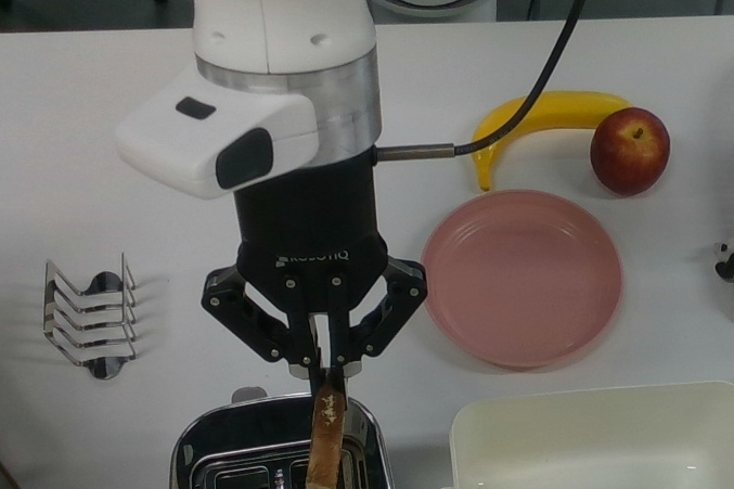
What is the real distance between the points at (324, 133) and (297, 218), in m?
0.050
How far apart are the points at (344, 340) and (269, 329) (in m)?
0.049
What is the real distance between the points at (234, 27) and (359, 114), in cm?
6.9
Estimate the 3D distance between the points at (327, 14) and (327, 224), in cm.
10.6
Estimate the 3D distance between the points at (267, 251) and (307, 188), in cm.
4.6
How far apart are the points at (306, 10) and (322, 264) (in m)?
0.150
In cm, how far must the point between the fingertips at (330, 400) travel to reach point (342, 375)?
3.0
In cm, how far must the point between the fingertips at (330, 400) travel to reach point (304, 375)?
3.0
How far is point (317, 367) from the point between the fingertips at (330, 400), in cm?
3.6
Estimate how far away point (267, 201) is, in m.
0.490
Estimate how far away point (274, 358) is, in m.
0.575
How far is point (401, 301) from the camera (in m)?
0.561
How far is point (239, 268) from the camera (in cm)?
53.9
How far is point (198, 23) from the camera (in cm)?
44.6
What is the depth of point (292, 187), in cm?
48.2
